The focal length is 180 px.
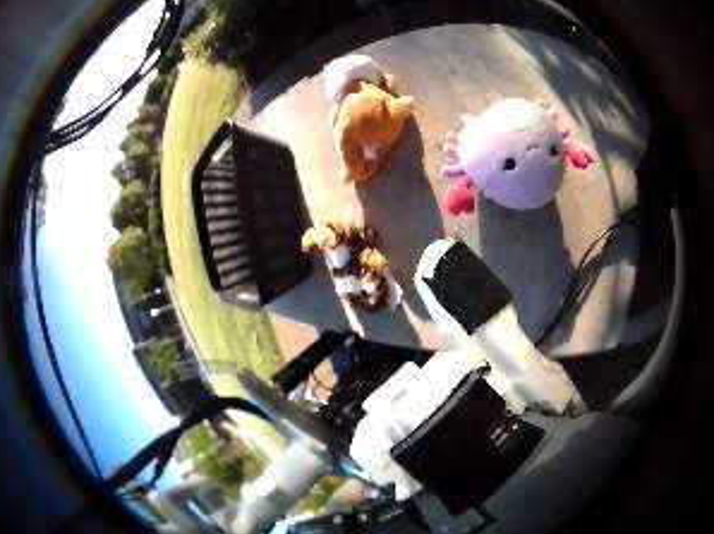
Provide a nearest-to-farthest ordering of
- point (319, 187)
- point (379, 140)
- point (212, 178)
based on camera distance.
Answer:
point (379, 140) → point (319, 187) → point (212, 178)

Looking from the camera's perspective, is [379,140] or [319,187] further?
[319,187]

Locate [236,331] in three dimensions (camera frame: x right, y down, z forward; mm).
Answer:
(-1922, 1053, 2468)

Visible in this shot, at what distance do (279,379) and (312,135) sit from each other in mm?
550

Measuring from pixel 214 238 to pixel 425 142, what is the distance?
545 millimetres

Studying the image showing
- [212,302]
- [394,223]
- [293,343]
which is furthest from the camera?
[212,302]

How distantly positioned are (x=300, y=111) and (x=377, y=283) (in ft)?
1.255

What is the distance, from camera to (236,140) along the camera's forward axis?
0.698ft

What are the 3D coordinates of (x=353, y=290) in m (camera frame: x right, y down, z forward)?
(-0.005, 0.034, 0.254)

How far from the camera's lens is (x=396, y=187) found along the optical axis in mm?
255

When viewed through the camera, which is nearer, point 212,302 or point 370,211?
point 370,211

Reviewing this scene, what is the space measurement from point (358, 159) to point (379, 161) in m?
0.041

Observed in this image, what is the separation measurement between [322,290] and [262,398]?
0.329 metres

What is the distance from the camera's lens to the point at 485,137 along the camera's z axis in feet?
0.386

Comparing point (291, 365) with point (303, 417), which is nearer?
point (303, 417)

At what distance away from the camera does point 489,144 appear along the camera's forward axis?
116mm

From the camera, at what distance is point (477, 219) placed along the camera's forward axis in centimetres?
21.3

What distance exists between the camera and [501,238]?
0.203m

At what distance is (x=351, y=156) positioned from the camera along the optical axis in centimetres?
21.4

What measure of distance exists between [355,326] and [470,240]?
0.916ft

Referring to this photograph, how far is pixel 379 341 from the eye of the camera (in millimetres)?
368

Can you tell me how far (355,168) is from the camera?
0.757ft

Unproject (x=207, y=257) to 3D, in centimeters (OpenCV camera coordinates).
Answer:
(-40.9, -2.4, 40.4)
